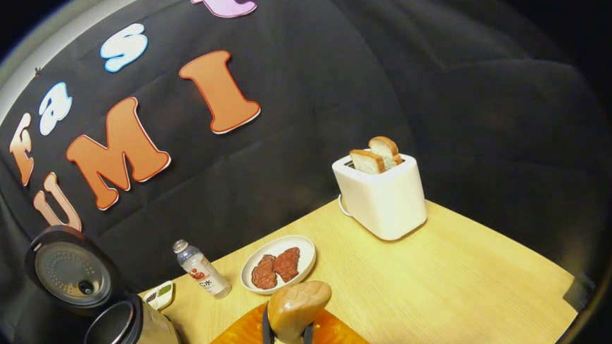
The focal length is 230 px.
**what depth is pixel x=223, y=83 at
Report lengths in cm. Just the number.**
60.4

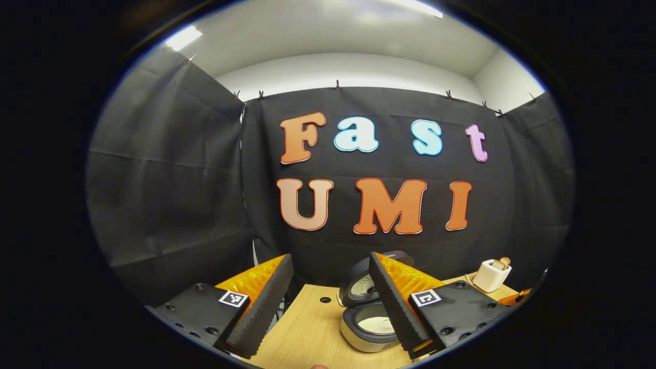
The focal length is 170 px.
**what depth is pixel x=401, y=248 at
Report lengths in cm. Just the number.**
74.7

